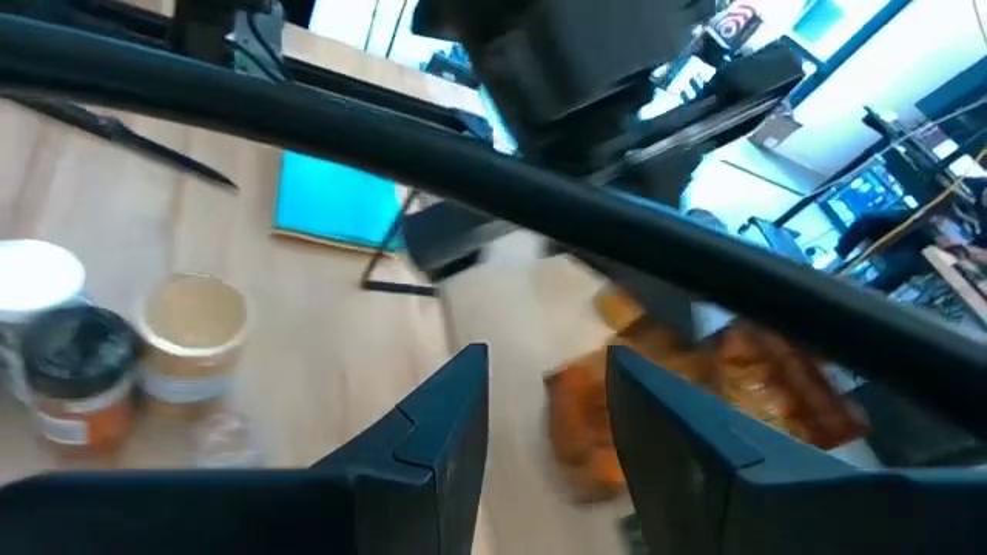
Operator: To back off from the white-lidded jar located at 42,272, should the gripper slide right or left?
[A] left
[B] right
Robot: B
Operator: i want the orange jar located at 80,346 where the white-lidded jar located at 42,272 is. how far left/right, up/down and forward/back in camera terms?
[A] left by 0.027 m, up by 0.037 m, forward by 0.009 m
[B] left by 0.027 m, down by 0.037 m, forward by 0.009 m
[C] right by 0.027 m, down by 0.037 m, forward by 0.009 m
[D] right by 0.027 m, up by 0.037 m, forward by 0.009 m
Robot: A
